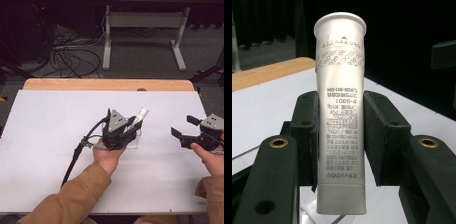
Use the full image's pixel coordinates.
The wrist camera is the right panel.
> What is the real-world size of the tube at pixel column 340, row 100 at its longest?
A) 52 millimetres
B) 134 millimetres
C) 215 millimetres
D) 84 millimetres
D
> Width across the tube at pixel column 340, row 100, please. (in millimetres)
17 millimetres.
